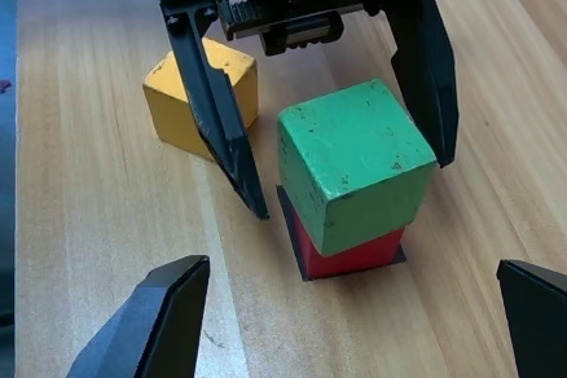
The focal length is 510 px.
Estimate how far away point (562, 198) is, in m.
0.255
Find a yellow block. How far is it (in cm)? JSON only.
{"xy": [165, 89], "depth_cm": 22.9}
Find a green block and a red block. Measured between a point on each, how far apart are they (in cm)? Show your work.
Green block: at (357, 163), depth: about 16.2 cm
Red block: at (374, 254), depth: about 22.0 cm
Difference across the image: about 3.2 cm
Depth difference = 22.0 - 16.2 = 5.8 cm
Straight-line distance = sqrt(difference across the image^2 + depth difference^2) = sqrt(3.2^2 + 5.8^2) = 6.6 cm
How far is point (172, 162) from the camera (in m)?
0.257
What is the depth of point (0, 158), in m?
1.138
